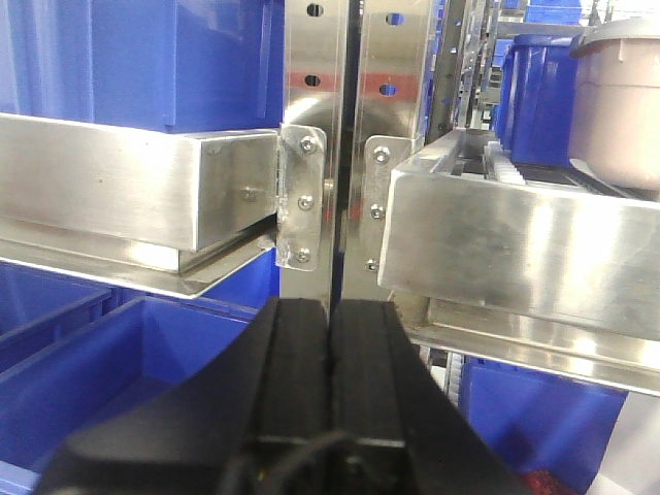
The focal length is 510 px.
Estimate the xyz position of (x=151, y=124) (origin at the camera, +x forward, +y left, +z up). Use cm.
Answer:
(44.7, 14.5, 8.8)

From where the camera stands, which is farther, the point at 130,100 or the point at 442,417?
the point at 130,100

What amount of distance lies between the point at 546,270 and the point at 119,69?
0.343m

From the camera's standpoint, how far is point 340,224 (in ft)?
1.388

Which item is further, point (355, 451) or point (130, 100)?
point (130, 100)

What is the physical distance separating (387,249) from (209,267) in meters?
0.134

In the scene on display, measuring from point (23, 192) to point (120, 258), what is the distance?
0.070m

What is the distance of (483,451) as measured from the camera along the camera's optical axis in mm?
66

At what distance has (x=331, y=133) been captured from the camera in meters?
0.394

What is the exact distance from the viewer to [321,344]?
0.094 m

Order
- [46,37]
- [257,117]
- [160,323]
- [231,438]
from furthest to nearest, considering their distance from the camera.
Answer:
[160,323]
[257,117]
[46,37]
[231,438]

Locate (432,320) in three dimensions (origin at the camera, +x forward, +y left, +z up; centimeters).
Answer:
(31.3, -7.1, -5.9)

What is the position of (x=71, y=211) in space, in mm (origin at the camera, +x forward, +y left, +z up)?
(313, 150, 8)

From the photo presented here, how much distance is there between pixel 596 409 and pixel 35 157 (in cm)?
89.0

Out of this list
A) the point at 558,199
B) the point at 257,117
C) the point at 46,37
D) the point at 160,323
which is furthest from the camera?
the point at 160,323

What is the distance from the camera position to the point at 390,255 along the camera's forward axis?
0.261 metres

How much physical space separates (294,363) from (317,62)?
1.080ft

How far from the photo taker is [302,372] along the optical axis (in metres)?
0.085

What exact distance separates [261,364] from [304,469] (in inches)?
0.82

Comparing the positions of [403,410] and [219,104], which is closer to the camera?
[403,410]

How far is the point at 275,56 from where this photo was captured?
697mm

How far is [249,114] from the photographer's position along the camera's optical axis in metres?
0.667

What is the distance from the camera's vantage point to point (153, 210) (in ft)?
0.947
